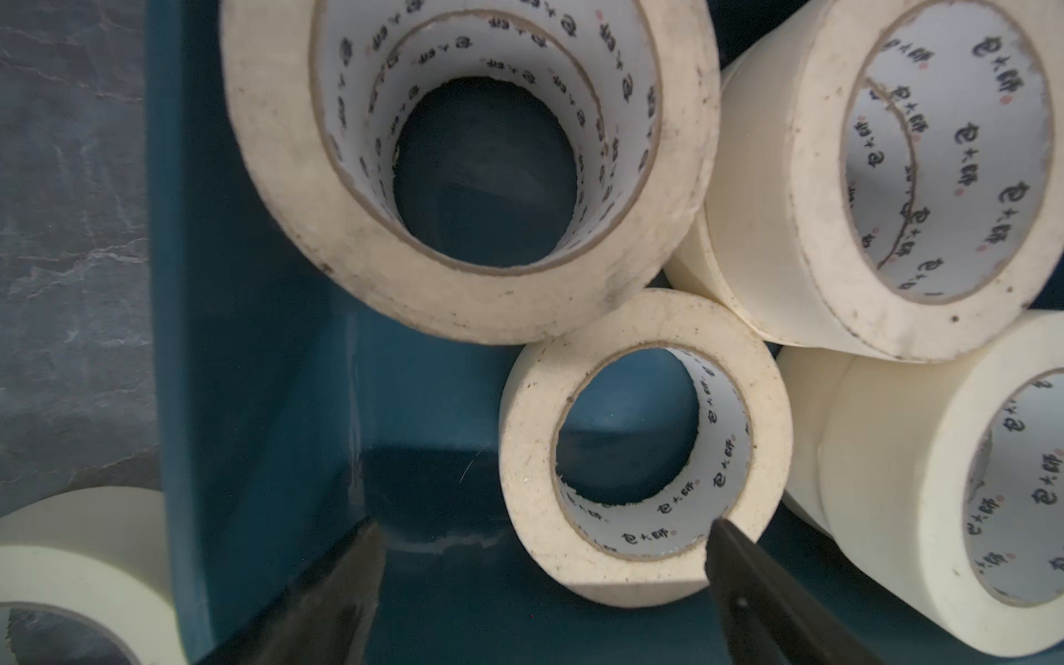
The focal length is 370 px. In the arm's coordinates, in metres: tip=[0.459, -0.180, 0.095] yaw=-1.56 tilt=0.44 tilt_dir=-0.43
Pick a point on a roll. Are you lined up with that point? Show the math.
Roll: pixel (626, 555)
Going straight down, the gripper lands at: (519, 468)
Gap right in the image ≈ 0.042 m
Gap up in the image ≈ -0.036 m
Image right, in the arm's axes = (cos(yaw), sin(yaw)) = (cos(-1.56), sin(-1.56)) = (0.011, -1.000)
Image up, in the arm's axes = (-sin(yaw), cos(yaw)) = (1.000, 0.011)
Move = gap right * image right + gap up * image up = 0.042 * (0.011, -1.000) + (-0.036) * (1.000, 0.011) = (-0.036, -0.042) m
Target = tip + move = (0.459, -0.180) + (-0.036, -0.042) = (0.423, -0.222) m
Length of the move = sqrt((-0.036)^2 + (-0.042)^2) = 0.055 m
Lined up (within 0.02 m)? 0.055 >= 0.02, so no
